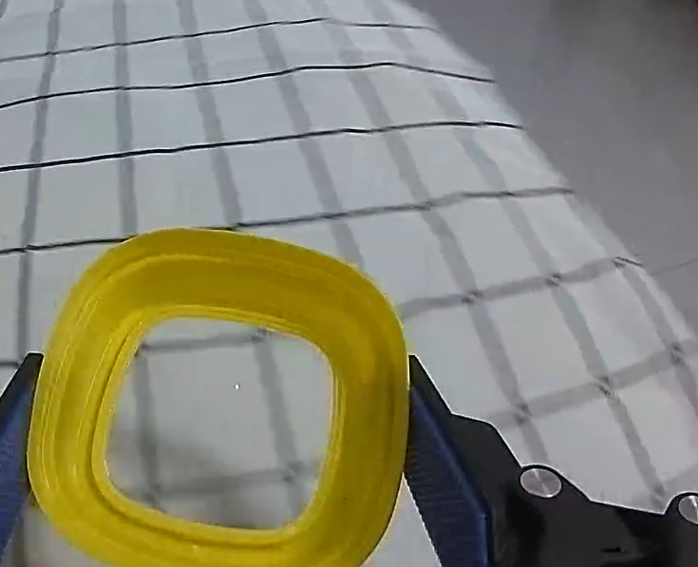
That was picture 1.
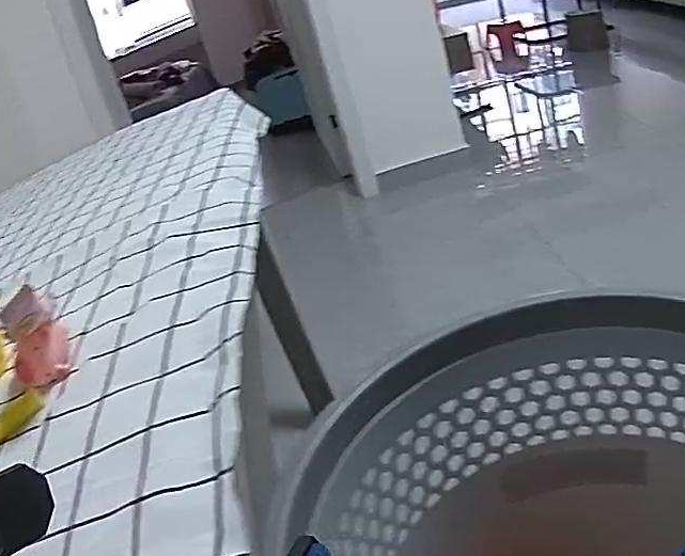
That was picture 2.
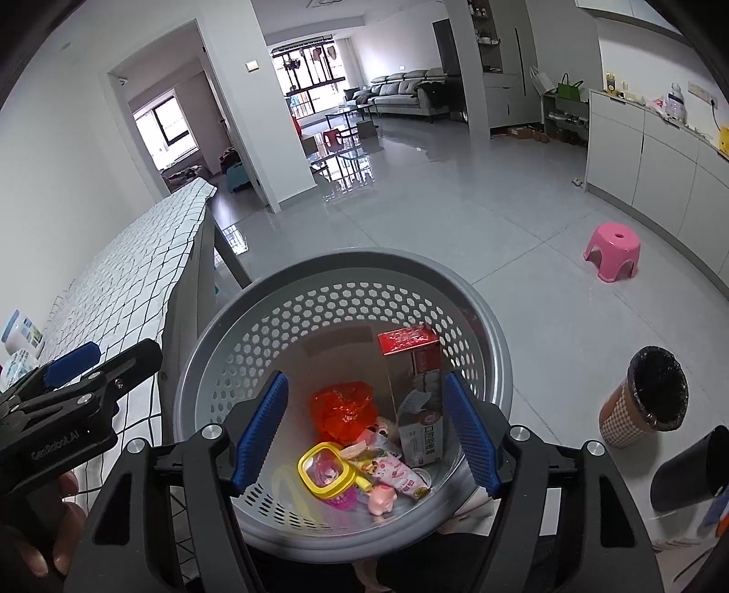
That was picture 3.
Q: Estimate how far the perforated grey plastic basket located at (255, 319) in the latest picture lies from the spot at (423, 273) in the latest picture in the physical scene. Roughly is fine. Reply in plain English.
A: The distance of the spot at (423, 273) in the latest picture from the perforated grey plastic basket located at (255, 319) in the latest picture is about 17 centimeters.
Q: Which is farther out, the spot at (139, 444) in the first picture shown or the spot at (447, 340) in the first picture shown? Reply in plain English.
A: Of the spot at (139, 444) in the first picture shown and the spot at (447, 340) in the first picture shown, the more distant from the viewpoint is the spot at (447, 340) in the first picture shown.
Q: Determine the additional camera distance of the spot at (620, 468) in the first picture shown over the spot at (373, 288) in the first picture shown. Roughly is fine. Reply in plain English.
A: The depth of the spot at (620, 468) in the first picture shown minus the depth of the spot at (373, 288) in the first picture shown comes out to 6 centimeters.
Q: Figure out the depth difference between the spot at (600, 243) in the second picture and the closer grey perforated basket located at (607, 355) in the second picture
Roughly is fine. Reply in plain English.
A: The depth of the spot at (600, 243) in the second picture minus the depth of the grey perforated basket located at (607, 355) in the second picture comes out to 142 centimeters.
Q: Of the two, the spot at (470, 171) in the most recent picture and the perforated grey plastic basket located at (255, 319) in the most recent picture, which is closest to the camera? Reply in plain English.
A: Of the spot at (470, 171) in the most recent picture and the perforated grey plastic basket located at (255, 319) in the most recent picture, the shallower in depth is the perforated grey plastic basket located at (255, 319) in the most recent picture.
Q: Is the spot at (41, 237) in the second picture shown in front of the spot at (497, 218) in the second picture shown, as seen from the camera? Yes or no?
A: yes
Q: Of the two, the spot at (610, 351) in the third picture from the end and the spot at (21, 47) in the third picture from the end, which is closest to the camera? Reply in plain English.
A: Of the spot at (610, 351) in the third picture from the end and the spot at (21, 47) in the third picture from the end, the one in front from the camera's view is the spot at (610, 351) in the third picture from the end.
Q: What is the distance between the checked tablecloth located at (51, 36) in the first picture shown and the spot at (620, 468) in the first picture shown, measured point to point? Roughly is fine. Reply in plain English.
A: Going straight from the checked tablecloth located at (51, 36) in the first picture shown to the spot at (620, 468) in the first picture shown covers 34 centimeters.
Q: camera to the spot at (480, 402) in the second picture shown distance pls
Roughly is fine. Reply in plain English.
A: Seen from the camera, the spot at (480, 402) in the second picture shown lies at a depth of 34 centimeters.
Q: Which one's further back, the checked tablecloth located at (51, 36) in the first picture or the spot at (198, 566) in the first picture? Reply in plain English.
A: Looking at the checked tablecloth located at (51, 36) in the first picture and the spot at (198, 566) in the first picture, the one further back is the checked tablecloth located at (51, 36) in the first picture.
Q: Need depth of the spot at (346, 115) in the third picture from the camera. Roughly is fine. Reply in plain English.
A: From where the picture was taken, the spot at (346, 115) in the third picture is about 417 centimeters away.
